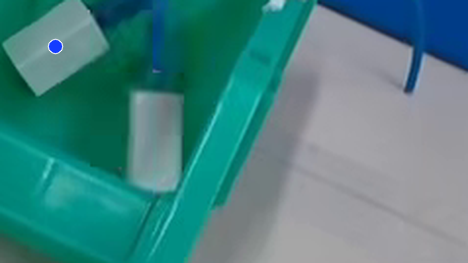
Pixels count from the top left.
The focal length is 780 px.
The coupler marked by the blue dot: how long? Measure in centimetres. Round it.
about 3 centimetres
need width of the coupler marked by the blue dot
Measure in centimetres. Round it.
about 2 centimetres
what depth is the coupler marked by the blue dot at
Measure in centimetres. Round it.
about 26 centimetres
